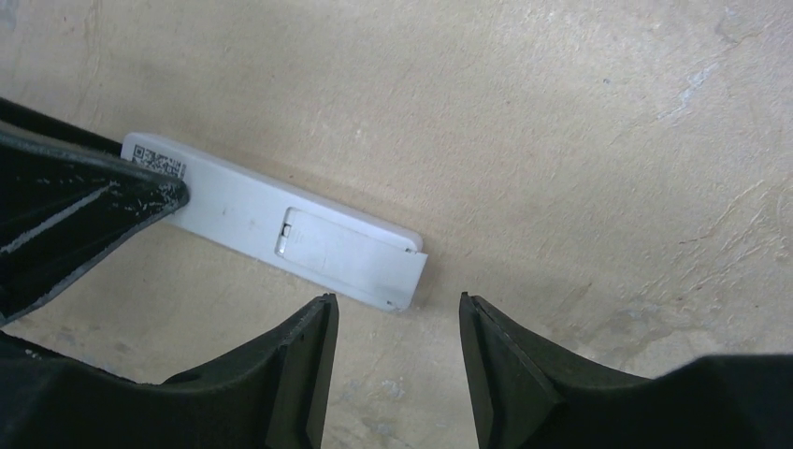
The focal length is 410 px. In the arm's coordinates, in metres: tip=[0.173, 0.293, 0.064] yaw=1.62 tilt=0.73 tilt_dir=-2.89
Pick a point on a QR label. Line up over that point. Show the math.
QR label: at (155, 158)
Spot straight below the gripper: (411, 283)
Gap right in the picture ≈ -0.117 m
Gap up in the picture ≈ 0.055 m
Picture right, in the arm's axes = (cos(yaw), sin(yaw)) = (cos(1.62), sin(1.62)) = (-0.049, 0.999)
Picture up, in the arm's axes = (-sin(yaw), cos(yaw)) = (-0.999, -0.049)
Move = gap right × picture right + gap up × picture up = -0.117 × (-0.049, 0.999) + 0.055 × (-0.999, -0.049) = (-0.049, -0.120) m
Goal = tip + move = (0.173, 0.293) + (-0.049, -0.120) = (0.124, 0.173) m
Distance to move = √((-0.049)² + (-0.120)²) = 0.130 m
Lined up before the move (within 0.02 m)? 0.130 ≥ 0.02, so no
